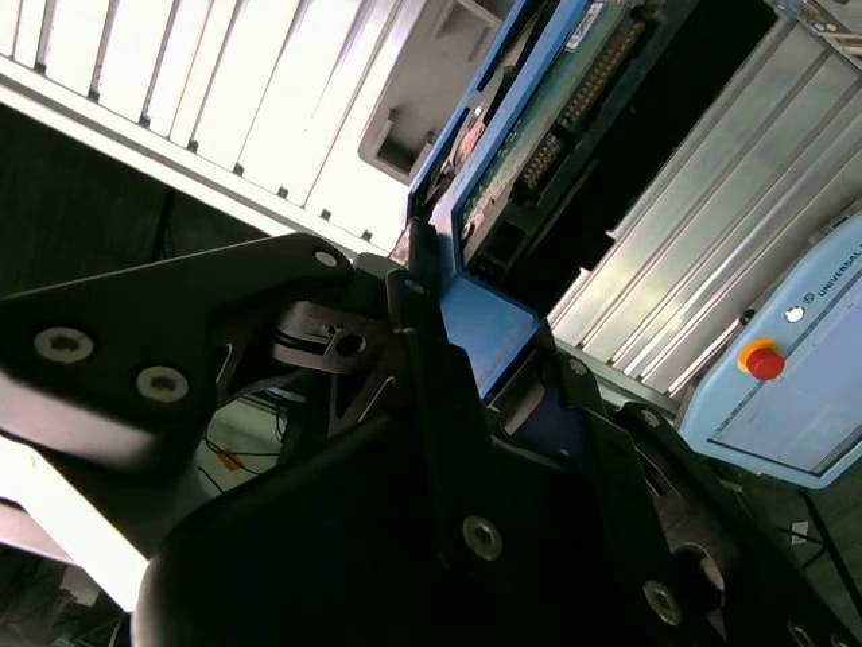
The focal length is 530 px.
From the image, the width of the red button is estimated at 31 mm.
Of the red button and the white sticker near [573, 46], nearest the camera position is the white sticker.
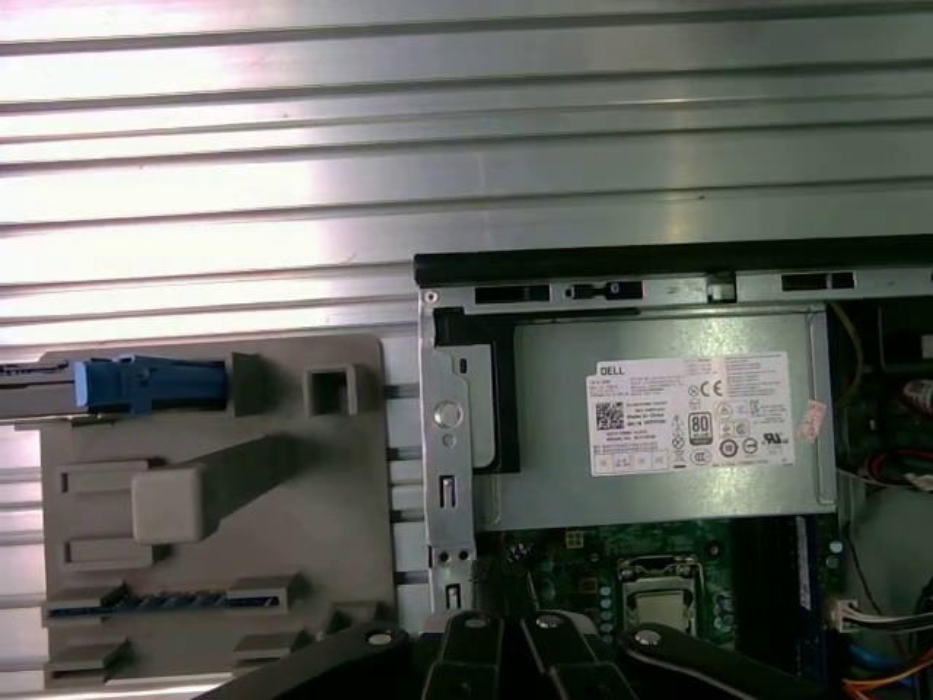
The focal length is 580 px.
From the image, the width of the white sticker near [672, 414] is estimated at 41 mm.
